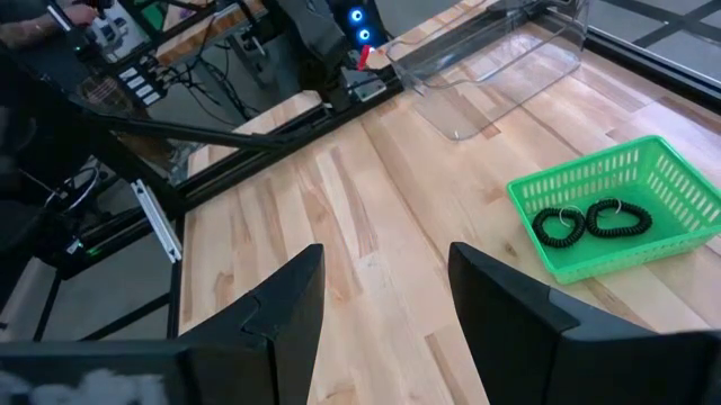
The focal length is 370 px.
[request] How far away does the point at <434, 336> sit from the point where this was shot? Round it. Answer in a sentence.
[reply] In camera coordinates, the point at <434, 336> has a depth of 15 in.
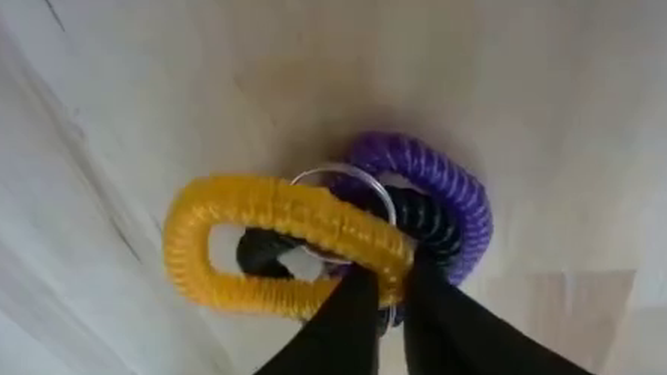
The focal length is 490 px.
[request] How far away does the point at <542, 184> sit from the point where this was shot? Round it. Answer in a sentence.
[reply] In camera coordinates, the point at <542, 184> has a depth of 5 in.
